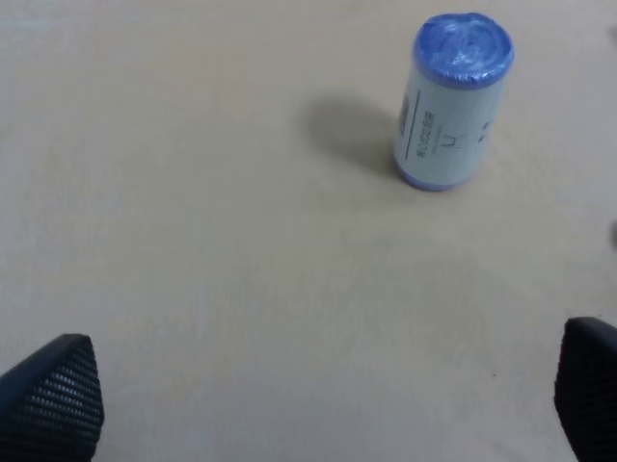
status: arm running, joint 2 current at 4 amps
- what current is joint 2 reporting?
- joint 2 is reporting 4 amps.
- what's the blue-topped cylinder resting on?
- a plain beige surface
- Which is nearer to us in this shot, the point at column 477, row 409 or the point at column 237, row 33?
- Between the point at column 477, row 409 and the point at column 237, row 33, the lens is nearest to the point at column 477, row 409.
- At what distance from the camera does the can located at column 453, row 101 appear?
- The distance from the camera to the can located at column 453, row 101 is 37.5 cm.
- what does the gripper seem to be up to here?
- probably reaching to pick something up
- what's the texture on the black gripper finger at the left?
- fine ridges
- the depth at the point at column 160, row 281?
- The estimated depth of the point at column 160, row 281 from the camera is 40.2 cm.
